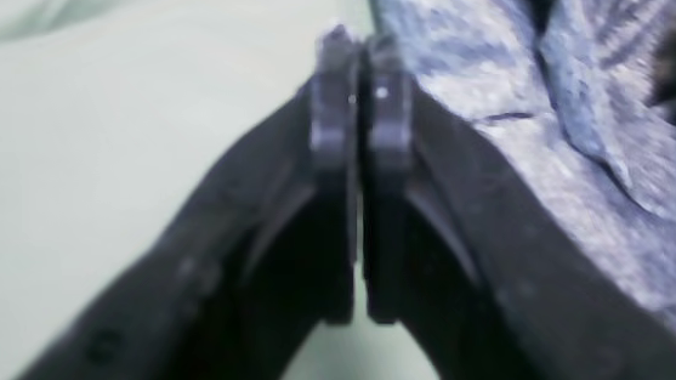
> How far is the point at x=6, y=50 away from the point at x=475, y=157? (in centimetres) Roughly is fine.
About 20 centimetres.
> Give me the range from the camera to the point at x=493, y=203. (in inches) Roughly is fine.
It's 3 inches away.
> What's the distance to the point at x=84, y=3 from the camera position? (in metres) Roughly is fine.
Roughly 0.24 metres from the viewpoint.
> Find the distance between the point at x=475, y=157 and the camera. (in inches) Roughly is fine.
3 inches or so.
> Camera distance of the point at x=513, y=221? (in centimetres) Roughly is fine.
I'd say 8 centimetres.
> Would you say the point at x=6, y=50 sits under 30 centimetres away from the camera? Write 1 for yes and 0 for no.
1
